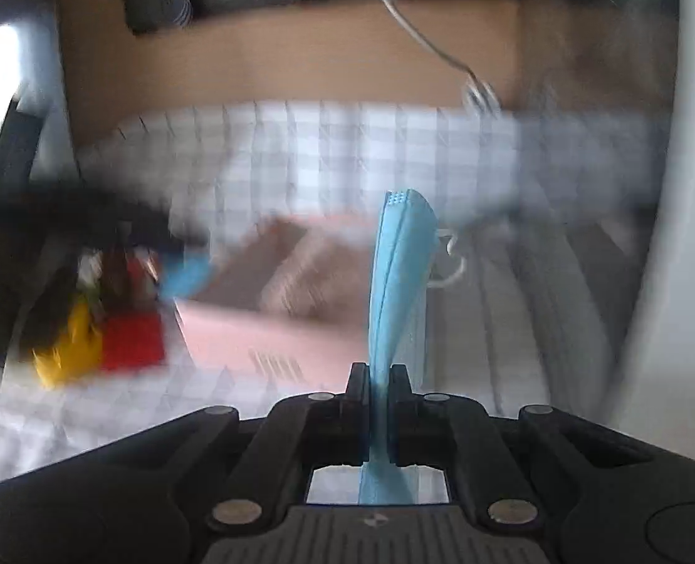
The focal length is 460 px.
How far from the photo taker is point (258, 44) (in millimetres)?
517

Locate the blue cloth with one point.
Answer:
[397, 268]

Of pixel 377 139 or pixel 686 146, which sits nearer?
pixel 686 146

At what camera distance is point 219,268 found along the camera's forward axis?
0.448 m

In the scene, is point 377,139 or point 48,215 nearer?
point 48,215

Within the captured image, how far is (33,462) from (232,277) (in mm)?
271

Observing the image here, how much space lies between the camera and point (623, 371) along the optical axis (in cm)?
17.7

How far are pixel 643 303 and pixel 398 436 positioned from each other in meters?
0.133

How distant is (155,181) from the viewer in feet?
1.959

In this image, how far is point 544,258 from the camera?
362 mm

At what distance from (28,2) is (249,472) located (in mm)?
646

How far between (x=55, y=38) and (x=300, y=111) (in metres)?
0.329

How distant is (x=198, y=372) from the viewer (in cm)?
41.8

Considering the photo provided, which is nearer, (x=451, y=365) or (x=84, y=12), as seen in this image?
(x=451, y=365)

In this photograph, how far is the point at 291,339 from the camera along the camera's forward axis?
365mm

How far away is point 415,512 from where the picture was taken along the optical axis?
59mm

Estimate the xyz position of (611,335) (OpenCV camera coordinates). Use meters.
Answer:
(0.128, 0.027, 0.200)

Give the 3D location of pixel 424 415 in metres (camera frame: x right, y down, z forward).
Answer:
(0.015, 0.027, 0.090)
